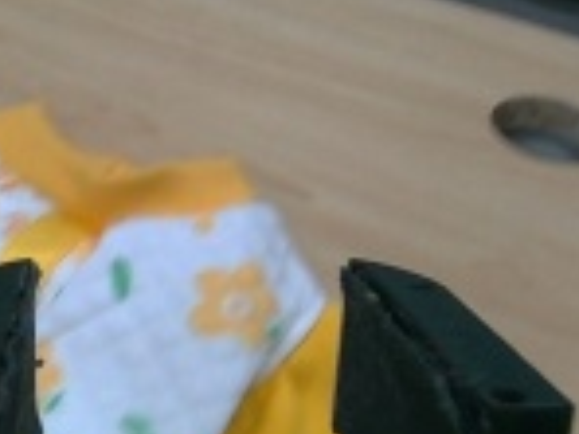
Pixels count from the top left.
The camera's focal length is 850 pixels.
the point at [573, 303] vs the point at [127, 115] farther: the point at [127, 115]
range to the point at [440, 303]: 3.6 inches
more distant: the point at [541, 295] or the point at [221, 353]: the point at [541, 295]
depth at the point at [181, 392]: 9.1 inches
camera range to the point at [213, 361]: 9.3 inches
